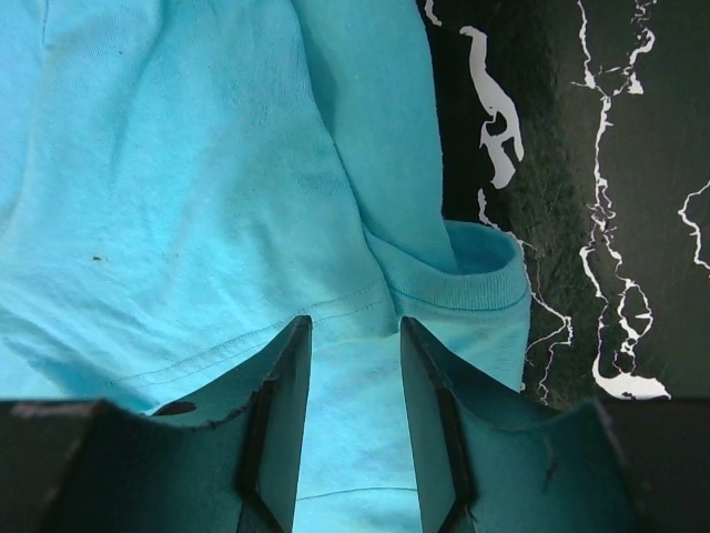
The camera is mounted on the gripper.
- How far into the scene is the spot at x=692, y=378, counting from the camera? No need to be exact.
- The camera is separated from the spot at x=692, y=378 by 173 mm.
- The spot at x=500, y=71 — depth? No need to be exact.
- The depth of the spot at x=500, y=71 is 137 mm.
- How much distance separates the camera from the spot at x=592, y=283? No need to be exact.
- Seen from the camera, the spot at x=592, y=283 lies at a depth of 162 mm.
